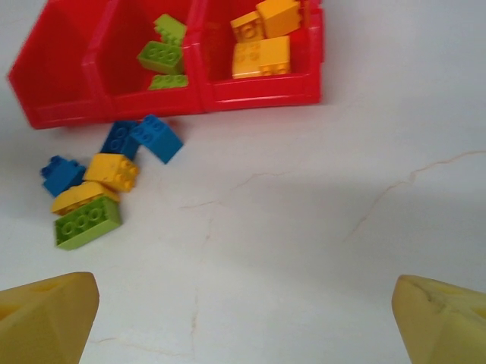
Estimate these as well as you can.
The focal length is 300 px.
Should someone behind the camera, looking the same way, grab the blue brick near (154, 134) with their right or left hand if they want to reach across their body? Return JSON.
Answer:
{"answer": "right"}
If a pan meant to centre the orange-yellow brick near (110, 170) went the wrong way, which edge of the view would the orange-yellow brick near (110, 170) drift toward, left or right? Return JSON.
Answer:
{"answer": "left"}
